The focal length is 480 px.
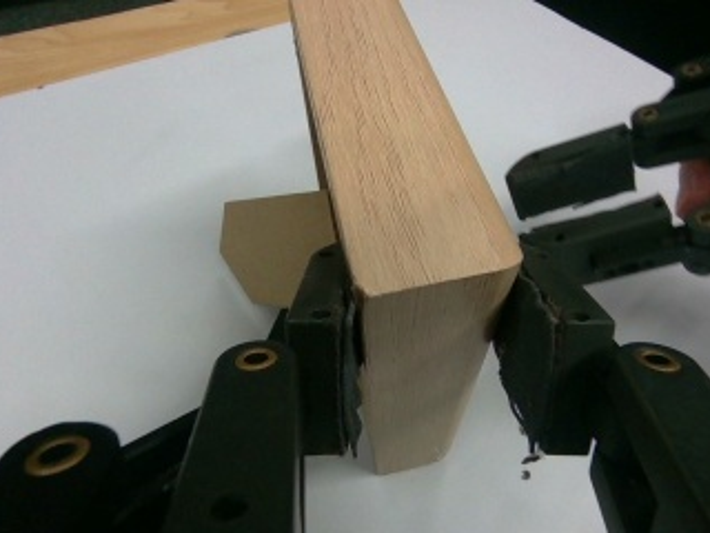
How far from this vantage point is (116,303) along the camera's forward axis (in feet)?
0.651

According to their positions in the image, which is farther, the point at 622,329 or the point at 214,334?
the point at 622,329

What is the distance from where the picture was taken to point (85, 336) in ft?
0.617

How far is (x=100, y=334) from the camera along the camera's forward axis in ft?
0.622

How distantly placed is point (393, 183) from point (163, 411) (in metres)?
0.136

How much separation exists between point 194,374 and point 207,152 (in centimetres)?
12.8

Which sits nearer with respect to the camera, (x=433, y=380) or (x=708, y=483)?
(x=708, y=483)

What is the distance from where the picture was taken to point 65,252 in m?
0.211

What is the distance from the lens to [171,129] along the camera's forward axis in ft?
0.876

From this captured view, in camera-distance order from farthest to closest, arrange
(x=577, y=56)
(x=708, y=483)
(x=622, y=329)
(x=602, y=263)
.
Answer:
1. (x=577, y=56)
2. (x=622, y=329)
3. (x=602, y=263)
4. (x=708, y=483)

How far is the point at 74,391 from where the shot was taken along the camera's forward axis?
17.5 cm

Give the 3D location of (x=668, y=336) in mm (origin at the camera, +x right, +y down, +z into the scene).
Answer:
(151, 34, 222)

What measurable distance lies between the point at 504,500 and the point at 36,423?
16.3 cm

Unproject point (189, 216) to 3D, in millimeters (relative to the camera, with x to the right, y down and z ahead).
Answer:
(-77, -24, 231)

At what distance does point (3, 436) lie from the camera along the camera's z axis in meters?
0.164

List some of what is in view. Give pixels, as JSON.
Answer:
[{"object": "brown cardboard back stand", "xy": [274, 247]}]

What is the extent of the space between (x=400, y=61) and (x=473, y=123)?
224 millimetres

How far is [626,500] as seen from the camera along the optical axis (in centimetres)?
5.9
